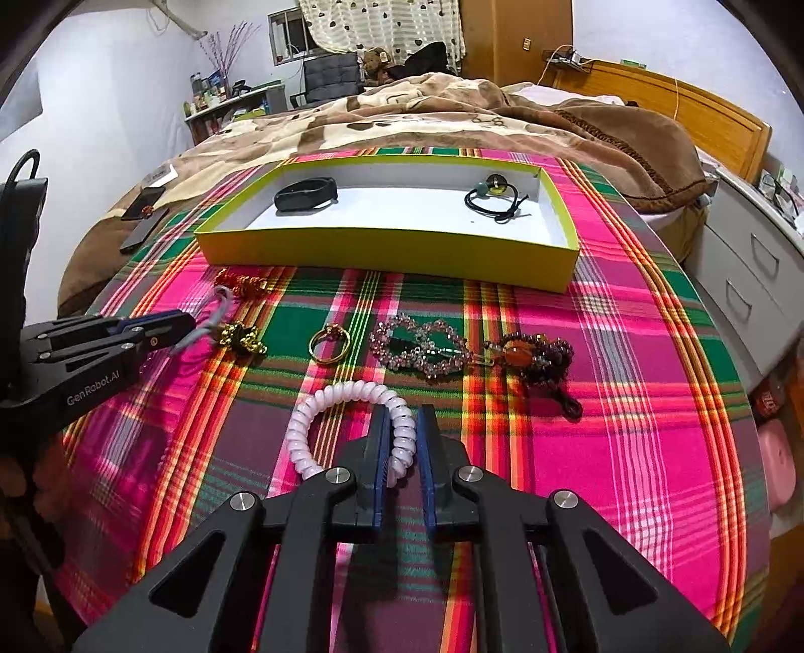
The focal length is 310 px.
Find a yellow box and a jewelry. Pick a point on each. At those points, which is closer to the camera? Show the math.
Yellow box: at (397, 216), depth ≈ 24.3 cm
Jewelry: at (330, 329), depth ≈ 16.6 cm
Depths: 16.6 < 24.3
Closer to the camera: jewelry
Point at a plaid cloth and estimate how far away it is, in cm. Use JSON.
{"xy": [651, 440], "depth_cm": 10.7}
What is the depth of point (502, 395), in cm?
13.4
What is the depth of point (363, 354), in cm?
15.6
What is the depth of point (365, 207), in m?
0.26
